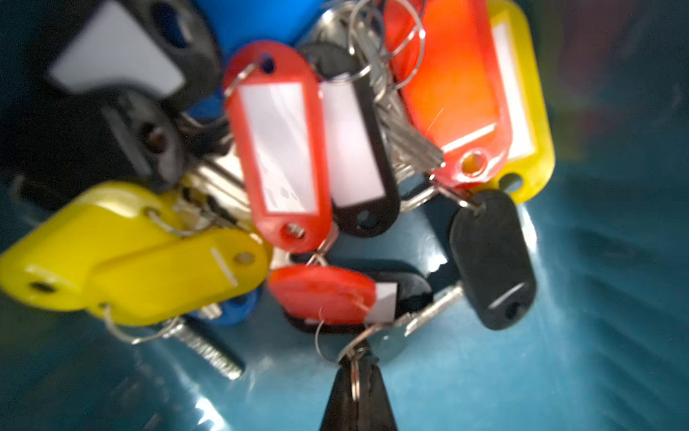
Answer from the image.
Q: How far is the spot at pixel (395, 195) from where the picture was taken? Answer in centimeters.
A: 6.8 cm
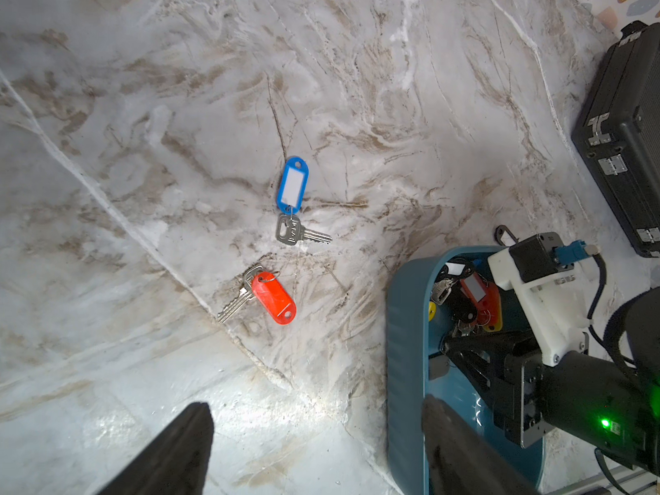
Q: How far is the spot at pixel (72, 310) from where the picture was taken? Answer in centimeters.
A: 17.1 cm
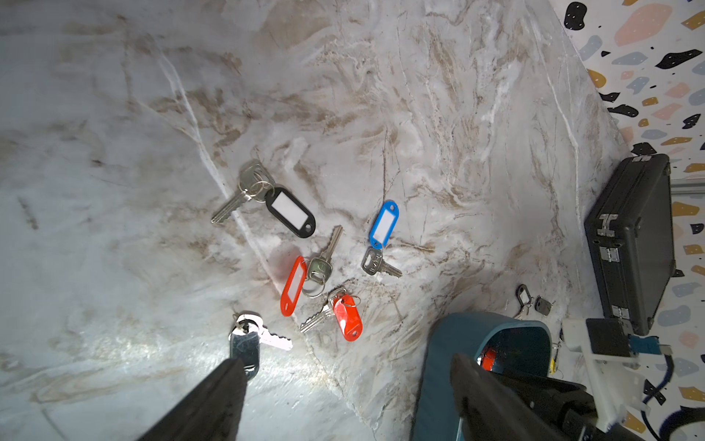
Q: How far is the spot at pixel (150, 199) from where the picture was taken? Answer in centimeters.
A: 16.3 cm
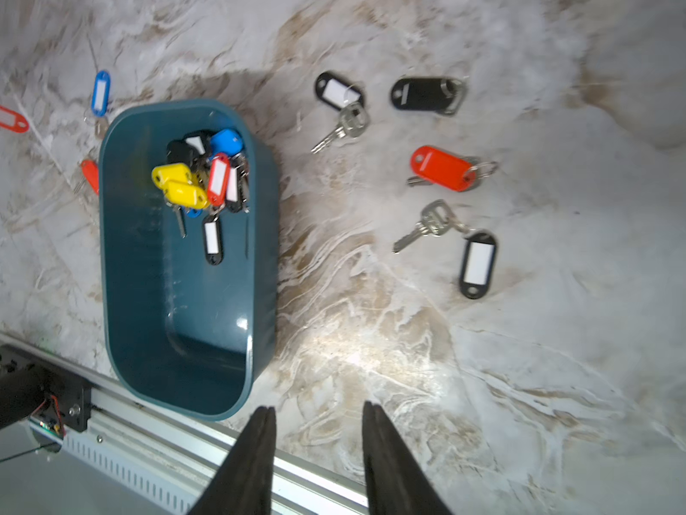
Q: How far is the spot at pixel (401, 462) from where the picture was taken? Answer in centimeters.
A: 7.0 cm
